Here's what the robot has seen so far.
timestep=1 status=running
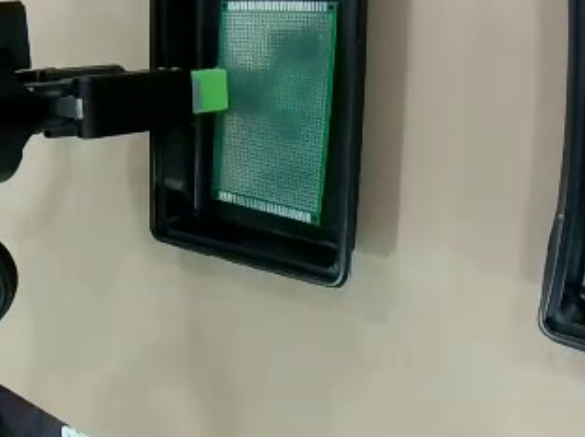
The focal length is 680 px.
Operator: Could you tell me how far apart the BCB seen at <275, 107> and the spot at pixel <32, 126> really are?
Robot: ~5.4 inches
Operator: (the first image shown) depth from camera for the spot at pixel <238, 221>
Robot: ~15.7 inches
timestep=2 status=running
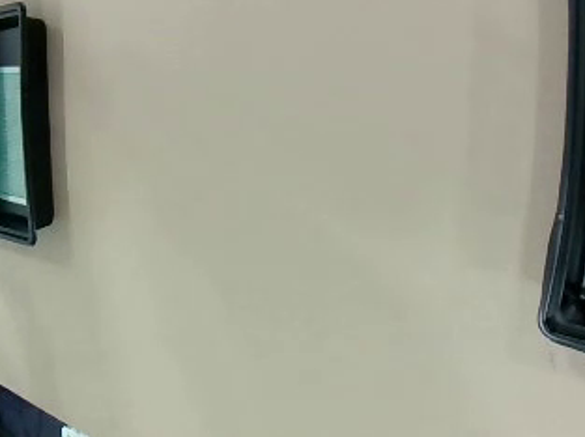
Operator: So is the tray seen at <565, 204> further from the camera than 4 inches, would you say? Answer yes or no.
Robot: yes
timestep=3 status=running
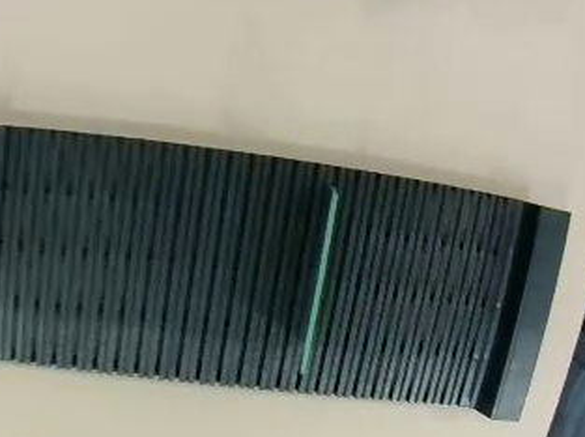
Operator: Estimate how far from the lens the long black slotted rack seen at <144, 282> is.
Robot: ~18.7 inches
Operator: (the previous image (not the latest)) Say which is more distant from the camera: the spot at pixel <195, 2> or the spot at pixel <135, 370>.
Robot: the spot at pixel <135, 370>
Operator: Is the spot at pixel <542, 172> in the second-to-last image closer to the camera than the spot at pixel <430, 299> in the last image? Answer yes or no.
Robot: yes
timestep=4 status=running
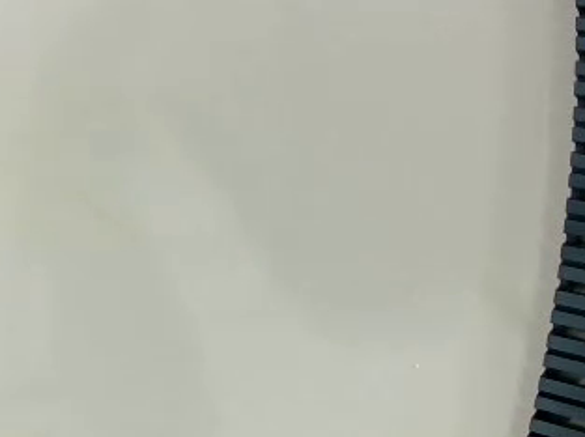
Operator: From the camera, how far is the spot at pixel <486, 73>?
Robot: ~10.1 inches
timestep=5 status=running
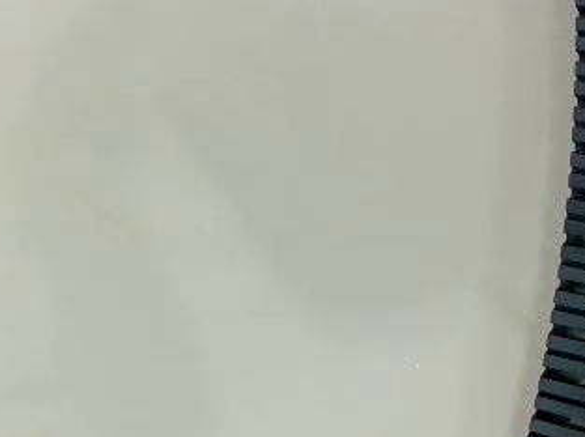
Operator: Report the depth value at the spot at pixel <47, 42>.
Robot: ~15.9 inches
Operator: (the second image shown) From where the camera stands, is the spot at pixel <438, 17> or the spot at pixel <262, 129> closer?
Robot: the spot at pixel <438, 17>
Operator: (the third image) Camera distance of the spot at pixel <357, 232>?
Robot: ~19.7 inches
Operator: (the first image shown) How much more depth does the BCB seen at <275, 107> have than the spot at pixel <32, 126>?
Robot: ~3.1 inches
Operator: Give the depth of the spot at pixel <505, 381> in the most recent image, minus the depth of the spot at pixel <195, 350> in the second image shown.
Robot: -7.2 inches
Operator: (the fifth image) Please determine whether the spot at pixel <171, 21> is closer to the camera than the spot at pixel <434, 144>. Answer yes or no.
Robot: no
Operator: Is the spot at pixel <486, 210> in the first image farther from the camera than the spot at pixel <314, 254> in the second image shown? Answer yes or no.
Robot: no
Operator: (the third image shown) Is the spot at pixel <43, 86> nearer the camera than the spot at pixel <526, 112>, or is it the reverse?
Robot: the spot at pixel <43, 86>
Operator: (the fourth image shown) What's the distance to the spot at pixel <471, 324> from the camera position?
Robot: ~10.5 inches
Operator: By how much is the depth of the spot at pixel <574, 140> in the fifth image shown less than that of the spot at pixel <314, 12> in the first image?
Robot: 4.9 inches
